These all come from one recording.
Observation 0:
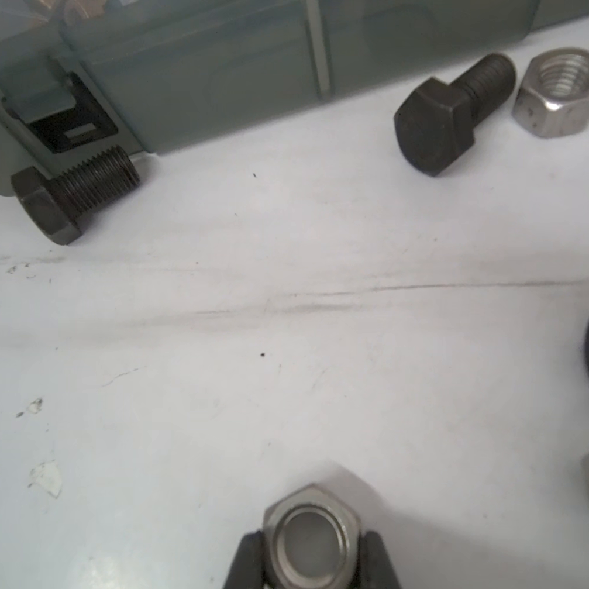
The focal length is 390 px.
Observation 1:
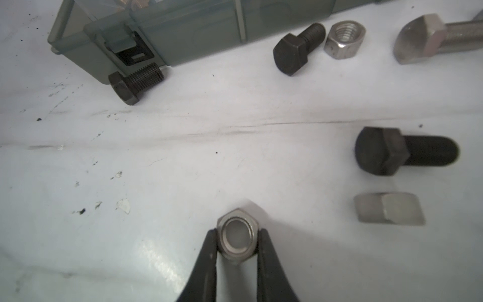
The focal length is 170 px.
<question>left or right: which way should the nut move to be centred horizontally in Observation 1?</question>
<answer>left</answer>
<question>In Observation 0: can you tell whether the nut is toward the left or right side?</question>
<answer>right</answer>
